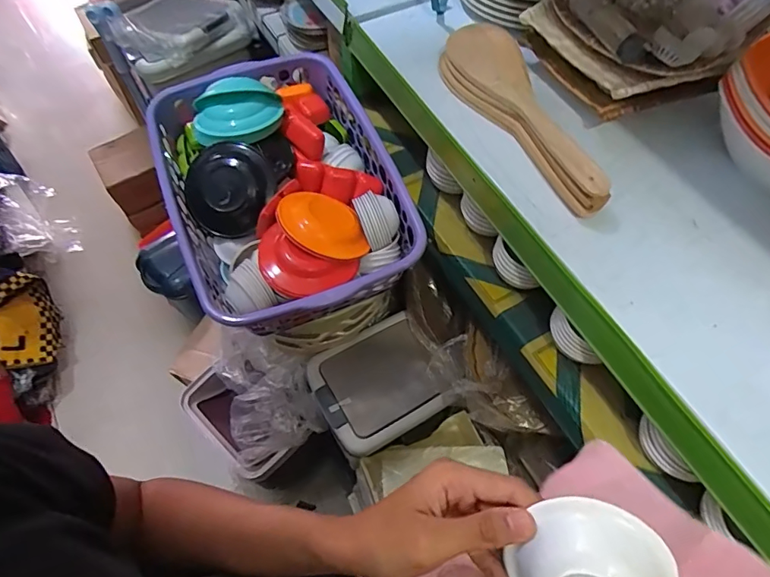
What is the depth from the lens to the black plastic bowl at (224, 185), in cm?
70.1
